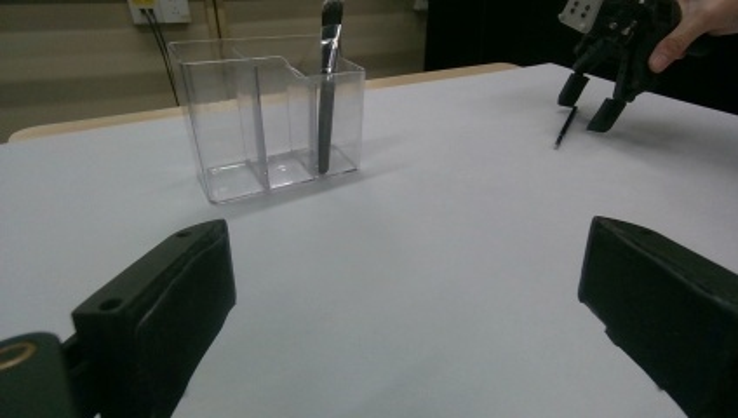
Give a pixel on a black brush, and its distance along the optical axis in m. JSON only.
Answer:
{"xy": [326, 96], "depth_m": 0.273}

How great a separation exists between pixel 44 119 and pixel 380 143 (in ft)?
4.275

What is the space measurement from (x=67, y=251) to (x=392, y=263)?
19.8cm

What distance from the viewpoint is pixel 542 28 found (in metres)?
1.236

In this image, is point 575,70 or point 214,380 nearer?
point 214,380

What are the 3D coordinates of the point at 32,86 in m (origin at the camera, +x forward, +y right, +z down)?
(1.107, -0.994, -0.361)

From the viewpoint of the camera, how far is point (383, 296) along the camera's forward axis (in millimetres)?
212

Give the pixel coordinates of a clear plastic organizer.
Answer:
(251, 131)

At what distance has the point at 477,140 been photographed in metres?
0.396

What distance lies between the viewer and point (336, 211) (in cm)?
27.6

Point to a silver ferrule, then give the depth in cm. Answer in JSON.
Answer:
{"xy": [566, 128], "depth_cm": 42.9}

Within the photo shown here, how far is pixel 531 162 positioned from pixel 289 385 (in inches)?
11.78

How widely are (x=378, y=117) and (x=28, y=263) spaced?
326 mm

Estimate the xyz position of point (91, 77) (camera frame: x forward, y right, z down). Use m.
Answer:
(1.179, -0.874, -0.412)

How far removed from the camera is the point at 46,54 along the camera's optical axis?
1.091m

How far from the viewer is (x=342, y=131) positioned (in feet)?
0.974

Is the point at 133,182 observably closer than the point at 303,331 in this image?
No

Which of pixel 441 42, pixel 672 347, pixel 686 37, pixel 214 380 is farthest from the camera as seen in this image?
pixel 441 42

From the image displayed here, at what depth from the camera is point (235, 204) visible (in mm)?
276

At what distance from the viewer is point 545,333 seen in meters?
0.198
